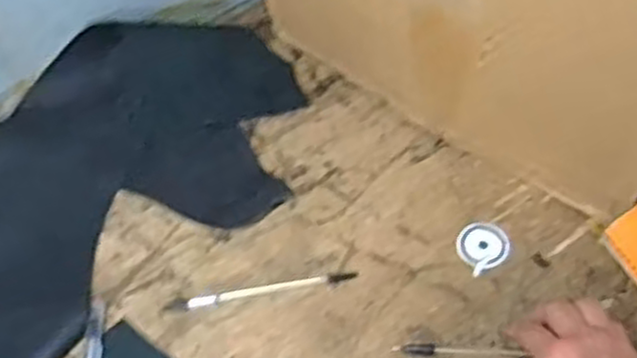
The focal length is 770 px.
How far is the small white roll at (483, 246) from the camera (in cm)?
59.3
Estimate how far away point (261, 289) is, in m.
0.563
